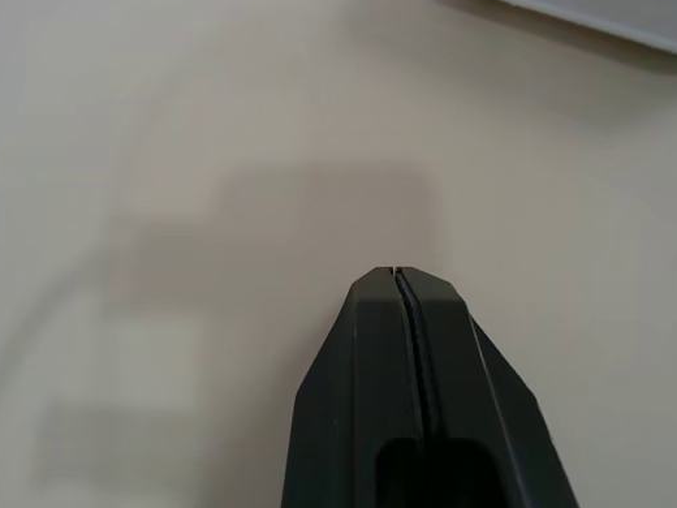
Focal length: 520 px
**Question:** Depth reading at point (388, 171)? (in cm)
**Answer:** 11.6 centimeters.

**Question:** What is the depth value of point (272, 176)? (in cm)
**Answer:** 11.9 centimeters.

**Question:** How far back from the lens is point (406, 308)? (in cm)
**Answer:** 7.4 centimeters.

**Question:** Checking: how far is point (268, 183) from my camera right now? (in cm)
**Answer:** 11.8 centimeters.

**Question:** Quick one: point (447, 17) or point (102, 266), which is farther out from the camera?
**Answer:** Point (447, 17).

